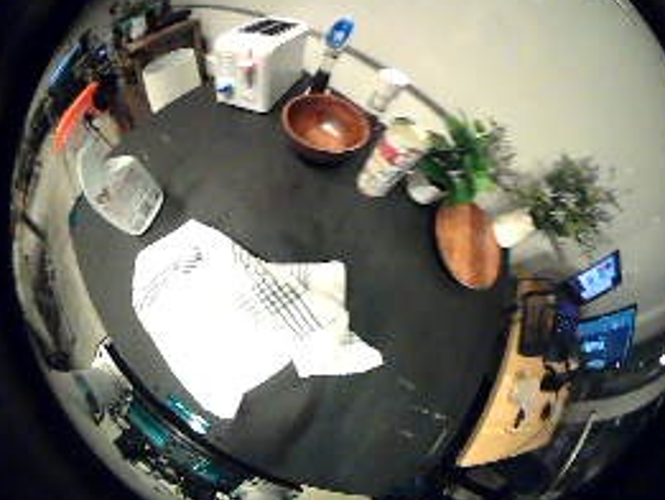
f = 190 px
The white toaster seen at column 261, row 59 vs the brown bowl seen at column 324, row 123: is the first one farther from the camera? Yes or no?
no
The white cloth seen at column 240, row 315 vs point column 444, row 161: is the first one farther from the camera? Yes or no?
no
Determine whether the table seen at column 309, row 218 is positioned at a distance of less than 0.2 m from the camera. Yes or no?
no
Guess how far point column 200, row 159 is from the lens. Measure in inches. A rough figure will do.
around 13 in
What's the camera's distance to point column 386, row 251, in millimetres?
around 392 mm
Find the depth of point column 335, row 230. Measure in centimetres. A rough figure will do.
around 38 cm
